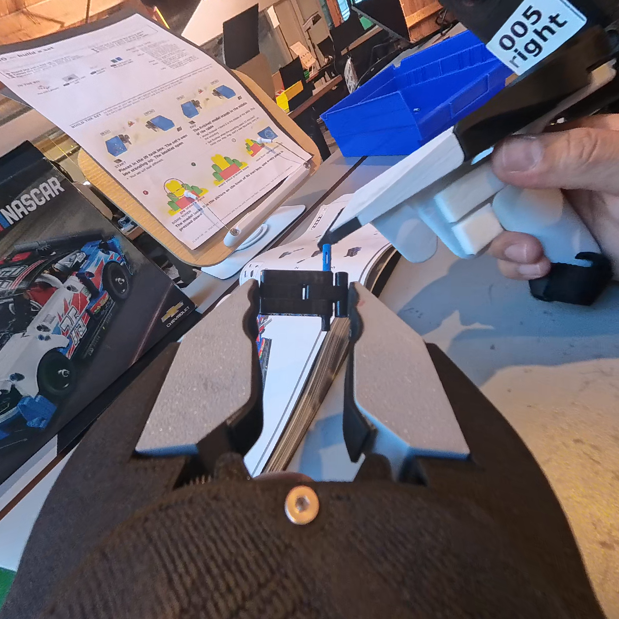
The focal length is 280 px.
Query: What's the z-distance of the surface at 358,475 from the camera, in cm? Format: JSON
Result: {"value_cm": 6}
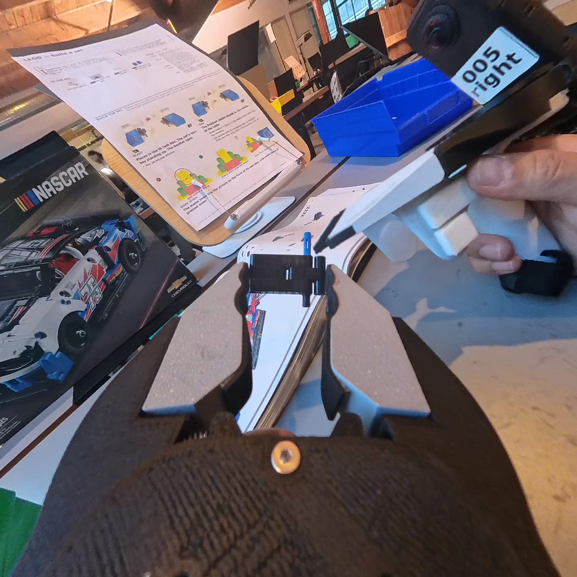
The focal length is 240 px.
Query: What's the z-distance of the surface at 267,144 from the camera, in cm? Format: JSON
Result: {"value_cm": 48}
